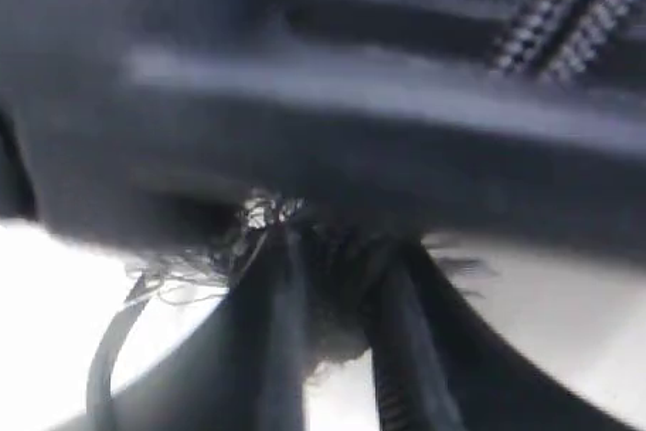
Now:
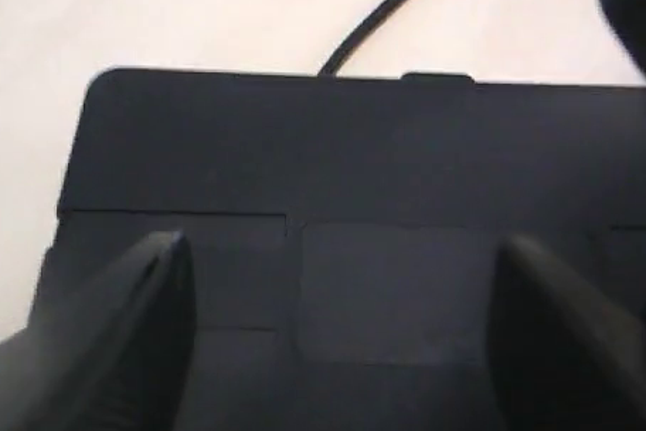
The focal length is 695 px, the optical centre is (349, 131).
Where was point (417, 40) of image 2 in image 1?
out of view
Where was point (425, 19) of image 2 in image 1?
out of view
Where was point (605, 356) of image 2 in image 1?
on the gripper
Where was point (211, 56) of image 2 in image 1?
out of view
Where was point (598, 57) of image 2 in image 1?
out of view
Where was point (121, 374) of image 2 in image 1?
on the gripper
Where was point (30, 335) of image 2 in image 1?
on the gripper
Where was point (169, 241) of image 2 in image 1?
on the gripper
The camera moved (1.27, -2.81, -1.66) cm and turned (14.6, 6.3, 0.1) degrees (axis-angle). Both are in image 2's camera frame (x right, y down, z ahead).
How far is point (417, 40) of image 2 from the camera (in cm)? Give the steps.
In image 1: out of view, so can't triangulate
Depth: about 35.6 cm
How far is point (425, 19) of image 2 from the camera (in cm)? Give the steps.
In image 1: out of view, so can't triangulate
Depth: about 36.5 cm
